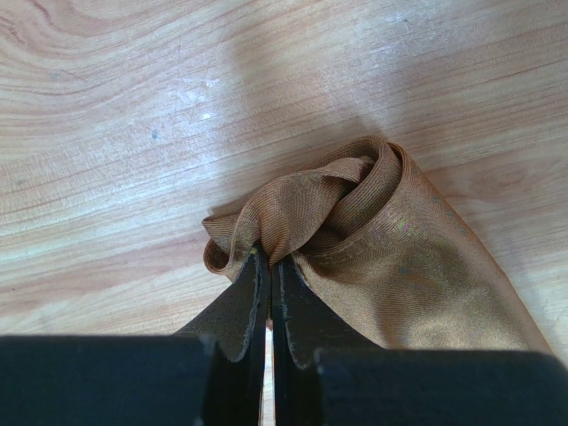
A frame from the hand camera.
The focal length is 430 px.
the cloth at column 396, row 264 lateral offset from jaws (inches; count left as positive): -1.8
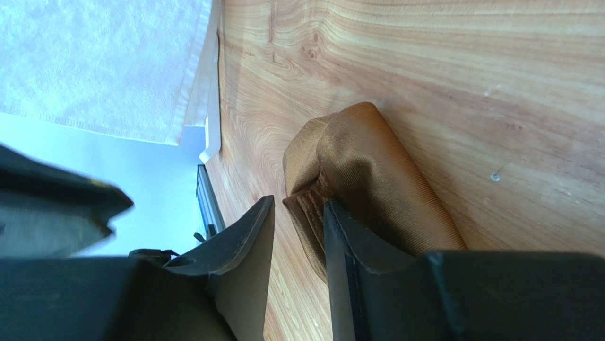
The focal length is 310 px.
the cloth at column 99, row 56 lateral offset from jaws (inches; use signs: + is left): 9.8
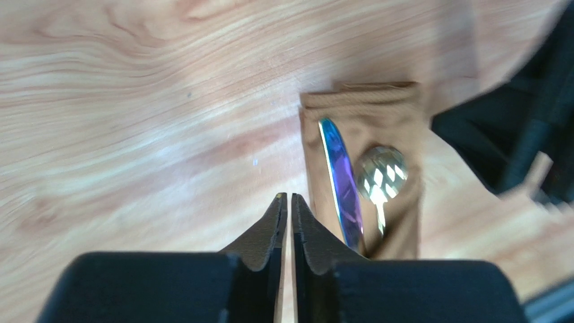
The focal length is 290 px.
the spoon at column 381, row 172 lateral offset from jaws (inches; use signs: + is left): -2.7
